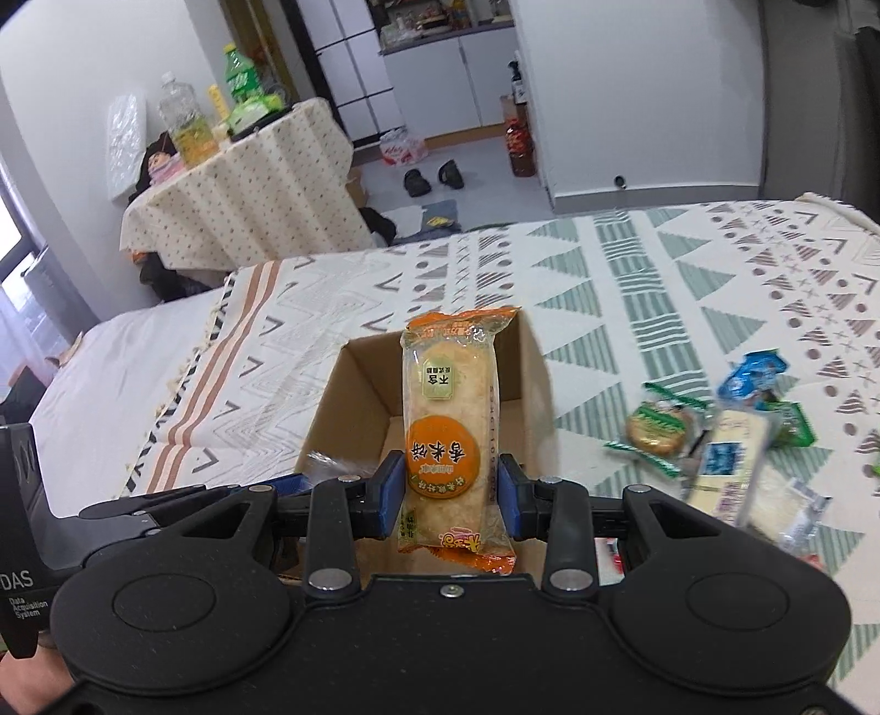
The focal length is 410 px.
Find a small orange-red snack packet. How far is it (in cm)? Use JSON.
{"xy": [450, 515], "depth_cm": 12.7}
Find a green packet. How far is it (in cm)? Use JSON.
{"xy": [796, 433], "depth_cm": 23.4}
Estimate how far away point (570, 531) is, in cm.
7.2
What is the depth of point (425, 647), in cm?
4.4
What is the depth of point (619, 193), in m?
1.395
